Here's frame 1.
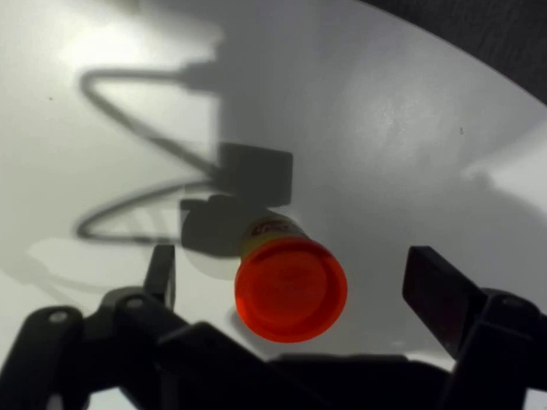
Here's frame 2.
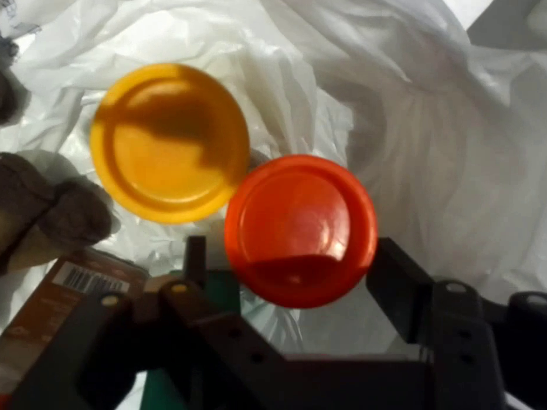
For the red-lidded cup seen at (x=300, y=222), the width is 5.1 centimeters.
